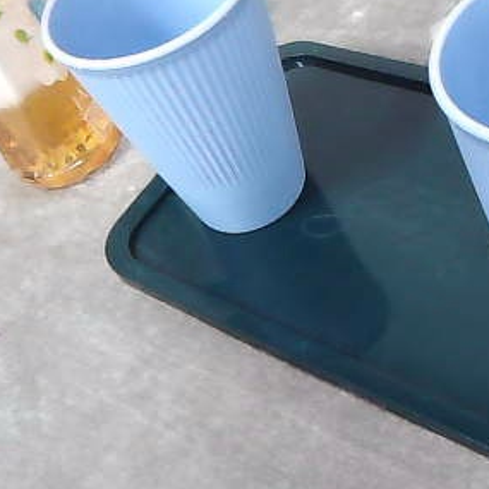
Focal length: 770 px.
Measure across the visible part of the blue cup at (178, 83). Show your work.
Real span: about 6.9 cm
Opposite edges: (98, 102), (278, 60)
Span in the image = sqrt((278 - 98)^2 + (102 - 60)^2) = 185 px
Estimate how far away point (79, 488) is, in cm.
31.0
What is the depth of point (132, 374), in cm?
33.4
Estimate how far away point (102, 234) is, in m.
0.387
